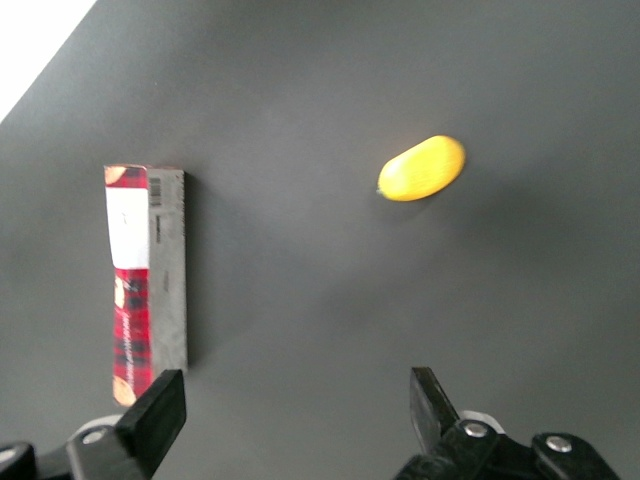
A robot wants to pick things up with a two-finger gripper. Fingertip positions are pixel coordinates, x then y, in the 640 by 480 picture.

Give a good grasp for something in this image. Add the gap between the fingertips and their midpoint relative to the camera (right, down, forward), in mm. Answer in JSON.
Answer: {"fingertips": [[404, 140], [434, 202]], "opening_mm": 70, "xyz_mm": [98, -75, 394]}

